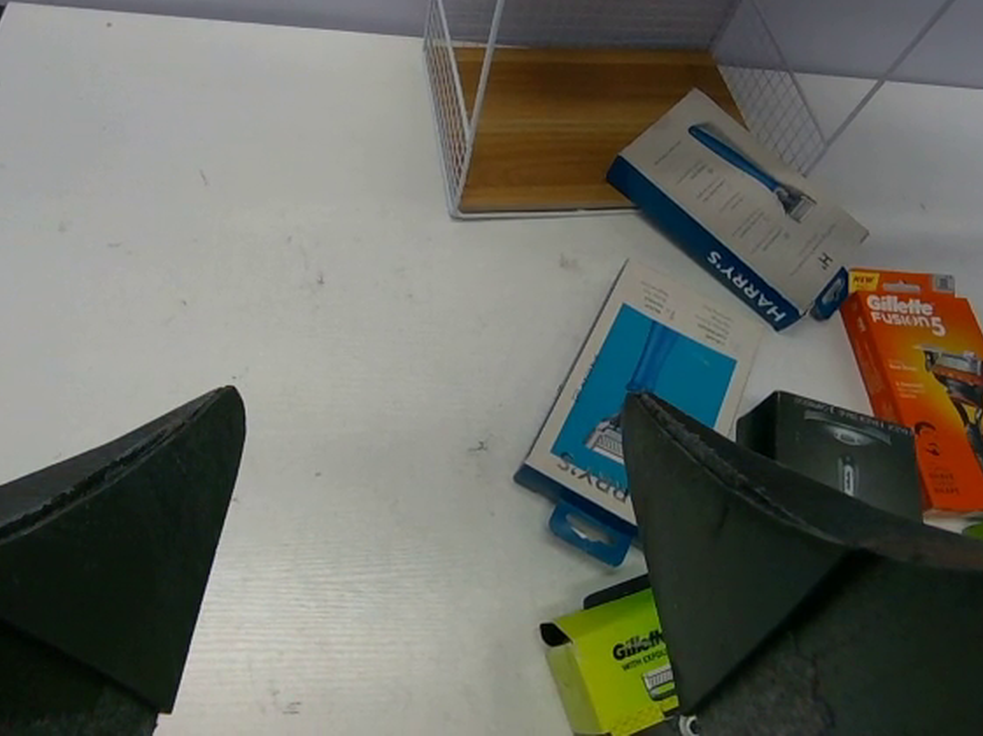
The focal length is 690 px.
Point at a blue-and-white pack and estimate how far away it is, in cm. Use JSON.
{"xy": [761, 226], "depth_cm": 53.9}
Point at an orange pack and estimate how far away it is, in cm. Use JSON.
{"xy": [927, 367], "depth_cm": 51.5}
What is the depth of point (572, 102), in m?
0.622
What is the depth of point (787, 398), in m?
0.447
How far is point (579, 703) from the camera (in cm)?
36.1
